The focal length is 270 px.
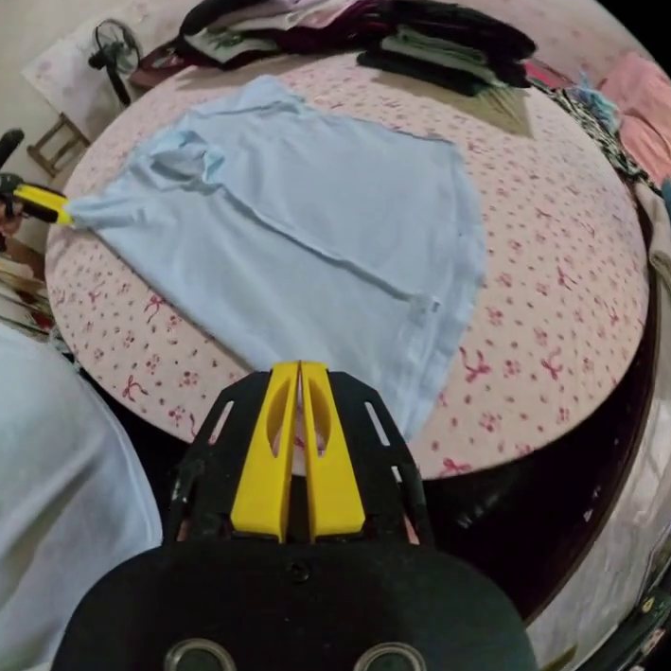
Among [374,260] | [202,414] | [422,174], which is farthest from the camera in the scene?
[422,174]

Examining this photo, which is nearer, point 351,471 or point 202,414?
point 351,471

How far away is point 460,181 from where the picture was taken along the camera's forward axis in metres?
0.259

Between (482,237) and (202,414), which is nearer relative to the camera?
(202,414)

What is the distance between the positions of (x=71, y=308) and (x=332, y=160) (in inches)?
14.30

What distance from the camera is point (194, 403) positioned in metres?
0.188

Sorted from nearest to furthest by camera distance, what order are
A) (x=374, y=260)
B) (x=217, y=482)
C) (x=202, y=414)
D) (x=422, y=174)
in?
(x=217, y=482)
(x=202, y=414)
(x=374, y=260)
(x=422, y=174)

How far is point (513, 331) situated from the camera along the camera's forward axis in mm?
204

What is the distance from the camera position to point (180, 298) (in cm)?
21.5

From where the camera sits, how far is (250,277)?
0.217 metres

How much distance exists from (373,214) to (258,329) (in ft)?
0.490

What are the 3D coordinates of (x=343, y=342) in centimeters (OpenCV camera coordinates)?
(0.6, 0.5, 19.9)

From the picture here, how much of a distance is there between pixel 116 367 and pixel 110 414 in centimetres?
5.0

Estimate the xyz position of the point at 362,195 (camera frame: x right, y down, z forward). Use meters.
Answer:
(0.030, -0.138, 0.246)

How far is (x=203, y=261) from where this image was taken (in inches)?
8.87

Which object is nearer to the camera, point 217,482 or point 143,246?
point 217,482

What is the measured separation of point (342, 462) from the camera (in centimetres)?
7.1

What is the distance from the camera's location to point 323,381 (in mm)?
104

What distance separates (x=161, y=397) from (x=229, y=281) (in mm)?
118

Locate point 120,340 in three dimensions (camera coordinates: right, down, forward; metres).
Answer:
(-0.211, -0.001, 0.207)

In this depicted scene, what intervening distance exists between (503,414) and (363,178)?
0.832 feet

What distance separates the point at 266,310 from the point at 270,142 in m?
0.245

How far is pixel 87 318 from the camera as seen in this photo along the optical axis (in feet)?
0.714
